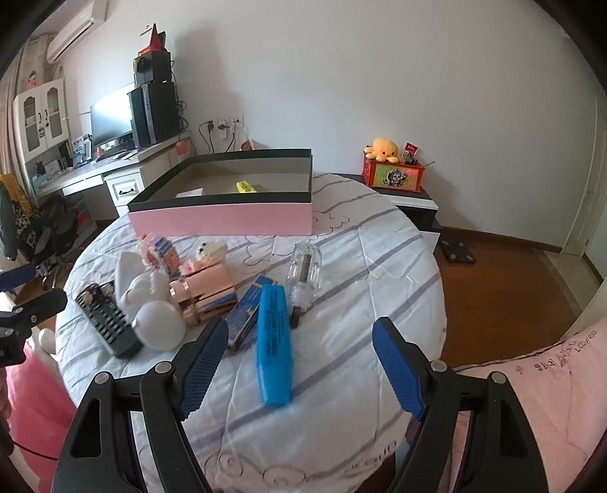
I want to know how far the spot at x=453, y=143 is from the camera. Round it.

Approx. 111 centimetres.

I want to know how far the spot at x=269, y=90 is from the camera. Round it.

Approx. 106 centimetres.

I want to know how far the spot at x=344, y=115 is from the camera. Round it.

Approx. 112 centimetres.

